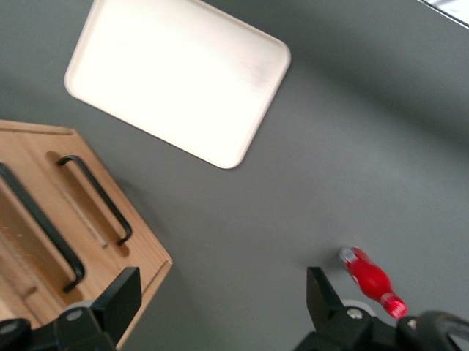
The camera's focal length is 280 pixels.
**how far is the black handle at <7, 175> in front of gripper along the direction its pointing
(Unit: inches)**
6.0 in.

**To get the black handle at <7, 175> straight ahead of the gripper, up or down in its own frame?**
Up.

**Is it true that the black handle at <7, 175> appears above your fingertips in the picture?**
Yes.

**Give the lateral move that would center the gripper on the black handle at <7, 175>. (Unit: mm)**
Left: 240 mm.

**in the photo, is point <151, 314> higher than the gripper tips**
No.

